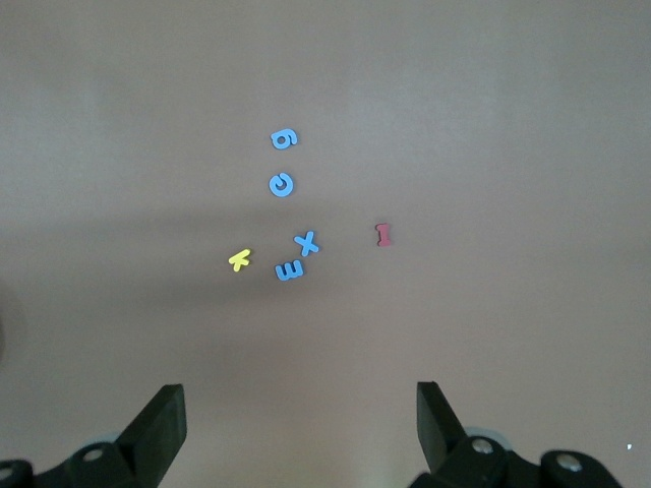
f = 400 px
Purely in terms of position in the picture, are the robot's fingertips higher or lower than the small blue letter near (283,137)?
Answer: lower
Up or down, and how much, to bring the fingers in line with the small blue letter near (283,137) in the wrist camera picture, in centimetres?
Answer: up: 16.2 cm
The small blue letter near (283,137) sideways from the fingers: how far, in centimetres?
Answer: left: 4.6 cm
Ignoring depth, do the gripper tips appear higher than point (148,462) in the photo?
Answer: yes
